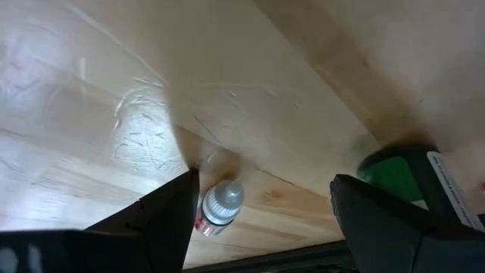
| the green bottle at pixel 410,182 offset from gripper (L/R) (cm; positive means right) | +6 |
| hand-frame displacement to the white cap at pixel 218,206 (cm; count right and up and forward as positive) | [-2, -1, -1] |
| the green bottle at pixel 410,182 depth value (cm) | 10 |
